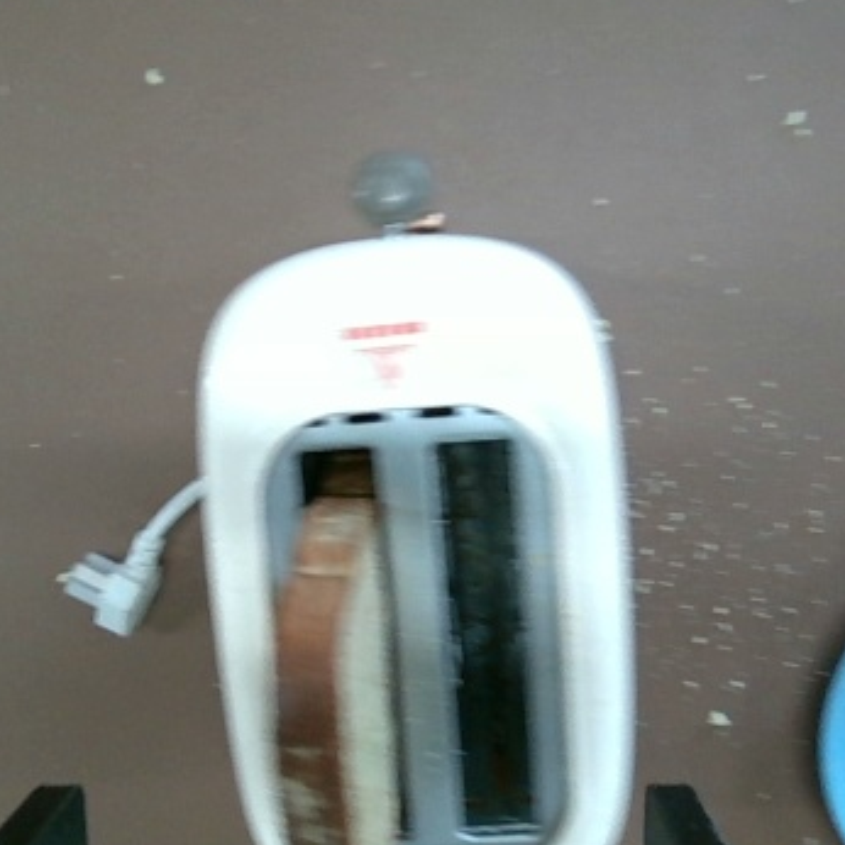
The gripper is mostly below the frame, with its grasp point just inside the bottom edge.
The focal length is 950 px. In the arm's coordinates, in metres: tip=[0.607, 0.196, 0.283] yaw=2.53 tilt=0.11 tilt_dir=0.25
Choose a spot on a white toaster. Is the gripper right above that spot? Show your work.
White toaster: pixel (580, 413)
Spot straight below the gripper: (423, 578)
Offset right in the image ≈ 0.048 m
Offset up in the image ≈ 0.051 m
Image right, in the arm's axes = (cos(yaw), sin(yaw)) = (cos(2.53), sin(2.53)) = (-0.819, 0.574)
Image up, in the arm's axes = (-sin(yaw), cos(yaw)) = (-0.574, -0.819)
Move = offset right × image right + offset up × image up = 0.048 × (-0.819, 0.574) + 0.051 × (-0.574, -0.819) = (-0.069, -0.014) m
New position = tip + move = (0.607, 0.196) + (-0.069, -0.014) = (0.538, 0.182) m
Distance to move = √((-0.069)² + (-0.014)²) = 0.070 m
Lined up (within 0.02 m)? 0.070 ≥ 0.02, so no
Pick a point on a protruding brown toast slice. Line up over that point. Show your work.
Protruding brown toast slice: pixel (335, 707)
Spot straight below the gripper: (423, 578)
Offset right in the image ≈ -0.016 m
Offset up in the image ≈ -0.007 m
Image right, in the arm's axes = (cos(yaw), sin(yaw)) = (cos(2.53), sin(2.53)) = (-0.819, 0.574)
Image up, in the arm's axes = (-sin(yaw), cos(yaw)) = (-0.574, -0.819)
Move = offset right × image right + offset up × image up = -0.016 × (-0.819, 0.574) + (-0.007) × (-0.574, -0.819) = (0.017, -0.003) m
New position = tip + move = (0.607, 0.196) + (0.017, -0.003) = (0.624, 0.193) m
Distance to move = √(0.017² + (-0.003)²) = 0.017 m
Lined up before the move (within 0.02 m)? 0.017 < 0.02, so yes
